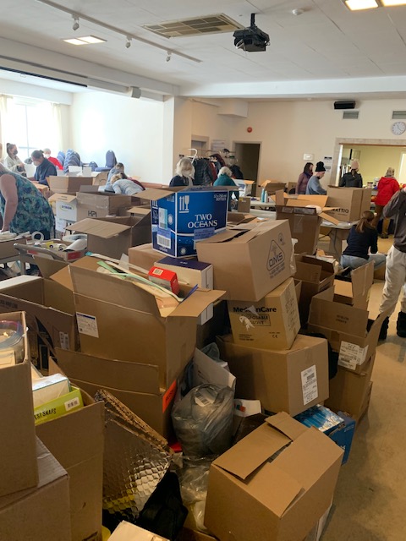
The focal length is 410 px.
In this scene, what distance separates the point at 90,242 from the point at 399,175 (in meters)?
12.0

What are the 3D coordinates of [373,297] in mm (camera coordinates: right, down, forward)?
(2047, 320, 4961)

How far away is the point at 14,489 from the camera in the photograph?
0.76 m

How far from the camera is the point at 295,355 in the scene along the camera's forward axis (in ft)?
5.96

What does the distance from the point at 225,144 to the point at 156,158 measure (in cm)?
216

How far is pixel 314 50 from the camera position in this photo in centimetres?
530

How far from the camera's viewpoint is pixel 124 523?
1200 millimetres

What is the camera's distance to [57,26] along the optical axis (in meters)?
4.99

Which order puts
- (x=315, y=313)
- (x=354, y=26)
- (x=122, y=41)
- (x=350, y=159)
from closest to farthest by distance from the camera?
(x=315, y=313) → (x=354, y=26) → (x=122, y=41) → (x=350, y=159)

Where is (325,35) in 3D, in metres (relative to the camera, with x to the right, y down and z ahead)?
(1.38, -2.66, 4.67)

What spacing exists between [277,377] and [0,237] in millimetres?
2533

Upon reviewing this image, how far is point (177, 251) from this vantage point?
6.65 feet

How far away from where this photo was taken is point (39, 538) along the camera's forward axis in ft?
2.62

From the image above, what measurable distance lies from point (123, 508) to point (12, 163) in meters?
7.45

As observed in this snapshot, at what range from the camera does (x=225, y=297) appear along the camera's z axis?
6.19 ft

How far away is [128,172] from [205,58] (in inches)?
200

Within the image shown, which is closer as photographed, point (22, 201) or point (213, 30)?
point (22, 201)

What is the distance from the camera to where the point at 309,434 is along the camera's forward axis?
5.13ft

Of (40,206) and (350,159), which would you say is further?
(350,159)

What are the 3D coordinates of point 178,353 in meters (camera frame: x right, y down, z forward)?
(-0.10, 0.33, 1.63)

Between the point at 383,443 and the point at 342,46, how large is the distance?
465 centimetres

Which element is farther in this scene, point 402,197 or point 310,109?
point 310,109

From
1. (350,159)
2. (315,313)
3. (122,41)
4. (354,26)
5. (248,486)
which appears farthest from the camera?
(350,159)
